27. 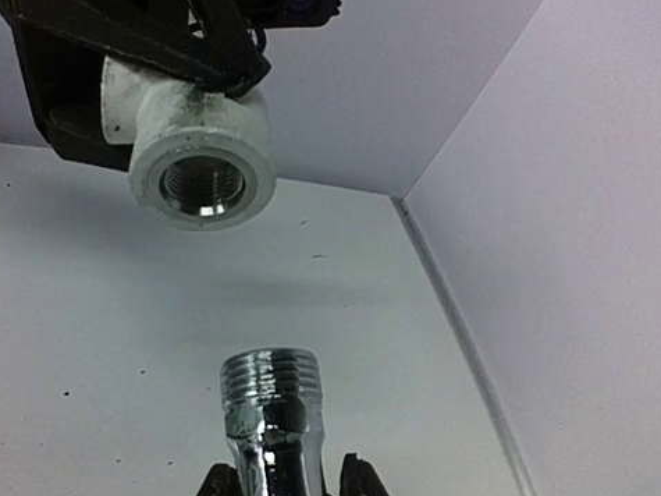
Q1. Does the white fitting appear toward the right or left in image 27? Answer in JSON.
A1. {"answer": "left"}

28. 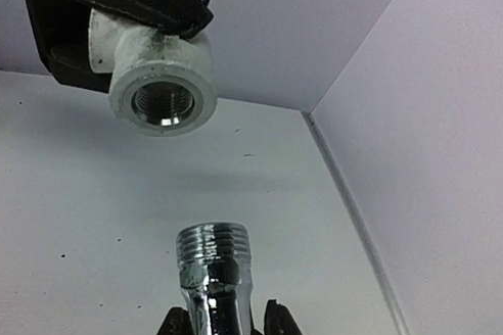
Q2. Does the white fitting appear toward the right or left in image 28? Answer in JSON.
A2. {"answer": "left"}

